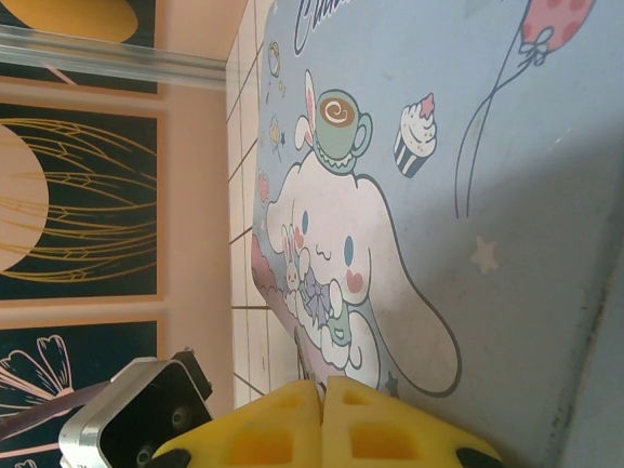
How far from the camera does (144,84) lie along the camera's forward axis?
750mm

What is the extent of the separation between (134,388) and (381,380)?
0.103 metres

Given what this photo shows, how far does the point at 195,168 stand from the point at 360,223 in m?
0.696

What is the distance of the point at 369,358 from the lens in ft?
0.342

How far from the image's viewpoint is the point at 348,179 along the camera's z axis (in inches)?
4.45

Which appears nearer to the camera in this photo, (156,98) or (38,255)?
(38,255)

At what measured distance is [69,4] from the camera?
2.030 ft

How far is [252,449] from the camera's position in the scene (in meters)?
0.071

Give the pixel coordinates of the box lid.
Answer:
(486, 177)

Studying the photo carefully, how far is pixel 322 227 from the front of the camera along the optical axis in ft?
0.422

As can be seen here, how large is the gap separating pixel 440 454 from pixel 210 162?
0.753 m

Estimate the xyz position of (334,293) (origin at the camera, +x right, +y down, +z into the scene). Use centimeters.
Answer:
(0.7, 1.7, 12.3)

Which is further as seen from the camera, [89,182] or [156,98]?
[156,98]

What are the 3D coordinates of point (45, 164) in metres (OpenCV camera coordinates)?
(-0.422, -0.110, 0.676)

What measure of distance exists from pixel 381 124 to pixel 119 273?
0.679 m

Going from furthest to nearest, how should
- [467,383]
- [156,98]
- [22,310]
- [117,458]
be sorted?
[156,98] → [22,310] → [117,458] → [467,383]

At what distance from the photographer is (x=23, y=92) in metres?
0.679

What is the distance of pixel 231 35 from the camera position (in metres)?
0.704
